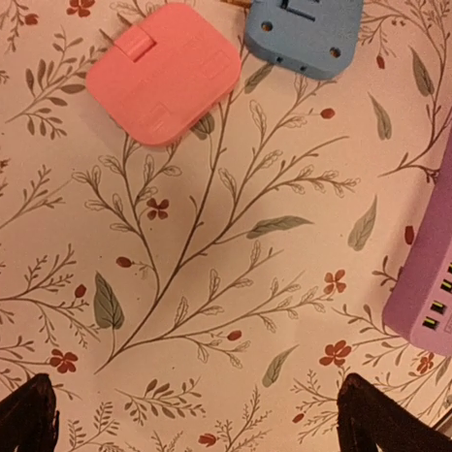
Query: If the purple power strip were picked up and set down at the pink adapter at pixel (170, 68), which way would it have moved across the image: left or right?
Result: left
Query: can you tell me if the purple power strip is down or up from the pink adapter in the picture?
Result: down
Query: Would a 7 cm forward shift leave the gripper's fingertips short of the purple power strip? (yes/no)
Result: no
